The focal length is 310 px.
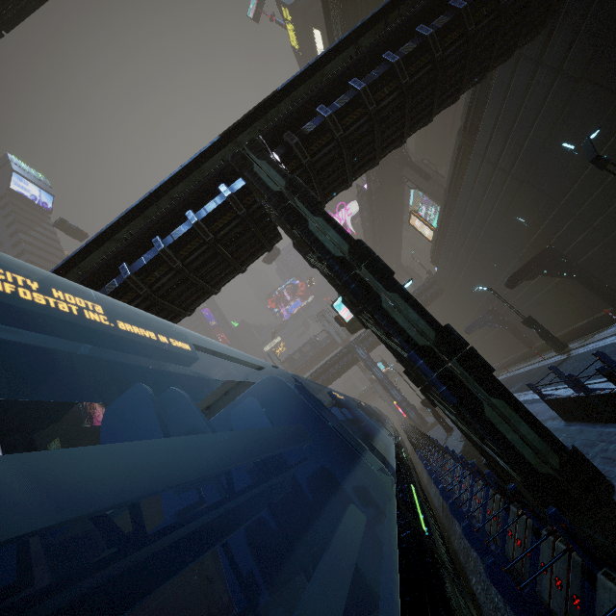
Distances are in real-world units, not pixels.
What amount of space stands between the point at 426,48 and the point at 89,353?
41.1ft

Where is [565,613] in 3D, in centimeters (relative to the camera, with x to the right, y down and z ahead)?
(273, 324, 326)

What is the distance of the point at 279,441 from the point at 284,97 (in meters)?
10.5

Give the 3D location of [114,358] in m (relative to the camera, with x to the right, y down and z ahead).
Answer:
(-1.89, 0.49, 3.00)

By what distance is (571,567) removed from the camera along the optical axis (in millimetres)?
3346

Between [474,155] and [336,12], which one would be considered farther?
[336,12]

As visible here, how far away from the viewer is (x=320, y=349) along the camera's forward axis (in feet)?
207

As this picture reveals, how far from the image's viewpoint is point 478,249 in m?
25.9

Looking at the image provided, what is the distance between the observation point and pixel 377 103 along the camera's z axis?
9.94 metres

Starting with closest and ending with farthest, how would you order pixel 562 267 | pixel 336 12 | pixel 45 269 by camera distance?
pixel 562 267
pixel 336 12
pixel 45 269

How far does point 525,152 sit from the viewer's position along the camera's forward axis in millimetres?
16500

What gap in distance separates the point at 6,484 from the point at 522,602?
4.39 metres

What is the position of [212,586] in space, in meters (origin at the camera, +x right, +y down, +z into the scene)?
(-9.66, 28.12, 31.08)

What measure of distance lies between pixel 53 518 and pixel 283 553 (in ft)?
15.1

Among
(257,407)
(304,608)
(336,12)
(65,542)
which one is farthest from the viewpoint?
(336,12)

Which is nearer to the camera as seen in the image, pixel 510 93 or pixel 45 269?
pixel 510 93

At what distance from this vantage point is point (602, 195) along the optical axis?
1469 cm

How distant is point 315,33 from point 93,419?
222ft

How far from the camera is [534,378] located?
16328 mm

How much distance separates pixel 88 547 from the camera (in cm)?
246

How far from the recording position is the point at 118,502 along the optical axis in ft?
3.63

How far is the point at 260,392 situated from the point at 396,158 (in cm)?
3547

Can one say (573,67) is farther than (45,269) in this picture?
No
